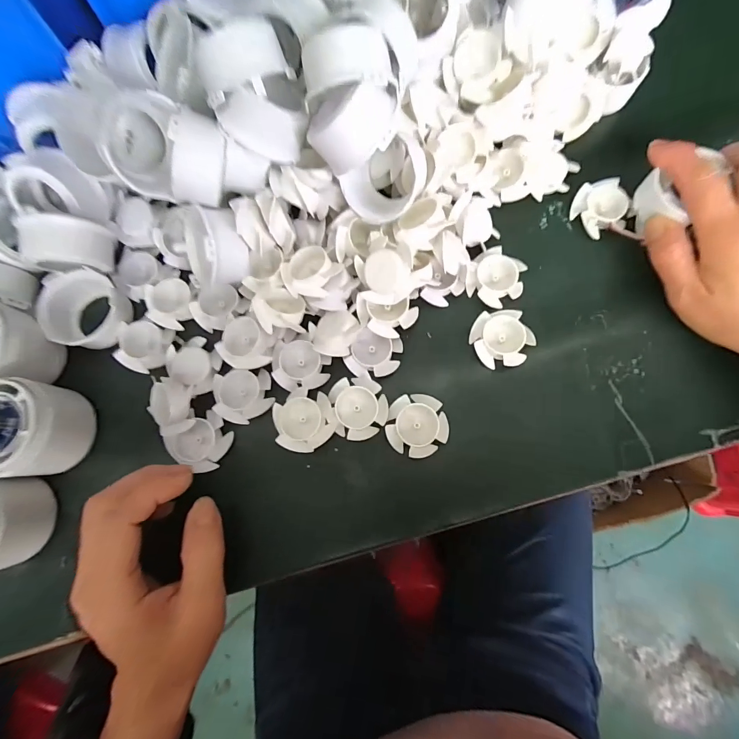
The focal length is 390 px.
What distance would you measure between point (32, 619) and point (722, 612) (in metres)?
1.268

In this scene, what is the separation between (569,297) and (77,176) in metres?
0.343

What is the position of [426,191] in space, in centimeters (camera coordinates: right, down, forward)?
(3.8, -11.9, 26.0)

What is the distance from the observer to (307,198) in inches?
9.59

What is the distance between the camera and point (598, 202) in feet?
0.929

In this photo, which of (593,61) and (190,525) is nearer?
(190,525)

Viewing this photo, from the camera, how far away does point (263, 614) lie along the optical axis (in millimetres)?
464

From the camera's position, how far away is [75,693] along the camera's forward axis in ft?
0.770

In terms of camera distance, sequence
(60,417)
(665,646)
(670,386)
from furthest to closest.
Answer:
(665,646)
(670,386)
(60,417)

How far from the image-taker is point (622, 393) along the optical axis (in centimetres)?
26.6

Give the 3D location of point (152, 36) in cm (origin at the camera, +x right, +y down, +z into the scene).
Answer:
(-14.3, -22.0, 25.7)

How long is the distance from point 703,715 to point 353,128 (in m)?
1.285

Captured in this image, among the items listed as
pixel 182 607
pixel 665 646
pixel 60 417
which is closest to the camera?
pixel 182 607

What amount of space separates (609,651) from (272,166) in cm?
116.2

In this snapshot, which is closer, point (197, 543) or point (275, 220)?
point (197, 543)

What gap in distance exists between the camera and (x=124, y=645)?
0.197 metres

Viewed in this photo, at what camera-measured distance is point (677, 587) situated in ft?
3.045

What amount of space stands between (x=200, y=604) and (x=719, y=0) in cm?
62.4

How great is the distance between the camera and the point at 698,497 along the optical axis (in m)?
0.689

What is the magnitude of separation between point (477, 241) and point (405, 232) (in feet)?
0.206

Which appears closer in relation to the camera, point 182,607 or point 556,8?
point 182,607

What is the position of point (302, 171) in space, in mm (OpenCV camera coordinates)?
(-43, -128, 252)

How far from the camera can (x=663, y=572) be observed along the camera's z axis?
3.097 ft
